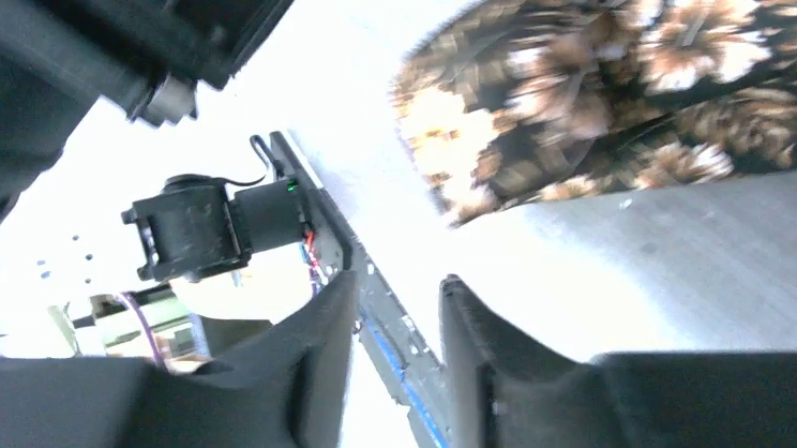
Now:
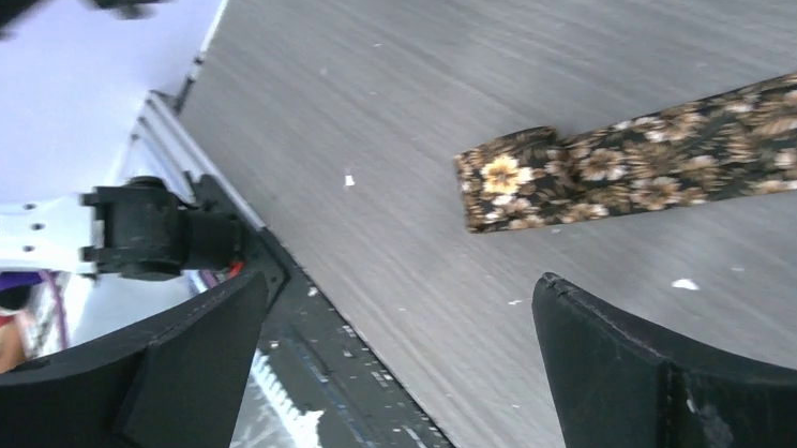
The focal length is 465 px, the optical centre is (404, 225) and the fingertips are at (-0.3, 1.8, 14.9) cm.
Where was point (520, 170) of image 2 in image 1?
[470, 119]
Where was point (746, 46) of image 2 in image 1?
out of view
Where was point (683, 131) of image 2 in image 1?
out of view
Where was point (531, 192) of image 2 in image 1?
[495, 169]
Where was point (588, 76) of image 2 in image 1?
out of view
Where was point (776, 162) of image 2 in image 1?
out of view
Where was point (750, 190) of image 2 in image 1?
out of view
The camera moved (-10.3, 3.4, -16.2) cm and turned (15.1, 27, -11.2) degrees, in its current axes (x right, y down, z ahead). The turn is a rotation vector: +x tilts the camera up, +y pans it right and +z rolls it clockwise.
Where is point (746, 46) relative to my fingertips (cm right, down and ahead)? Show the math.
Same point in image 1: out of view, so can't triangulate
Depth ≈ 25.8 cm
Right of the camera ≈ 19.2 cm
Down from the camera ≈ -10.1 cm
Offset = (right, down, depth) - fingertips = (19.2, -10.1, 25.8) - (-0.3, 1.8, 14.9) = (19.5, -11.9, 10.9) cm
Would closing now pinch that exact spot? no
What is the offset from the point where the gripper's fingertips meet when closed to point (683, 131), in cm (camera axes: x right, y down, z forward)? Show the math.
Same point in image 1: out of view, so can't triangulate
Depth ≈ 26.5 cm
Right of the camera ≈ 16.1 cm
Down from the camera ≈ -5.4 cm
Offset = (right, down, depth) - fingertips = (16.1, -5.4, 26.5) - (-0.3, 1.8, 14.9) = (16.4, -7.2, 11.6) cm
Would closing now pinch that exact spot? no
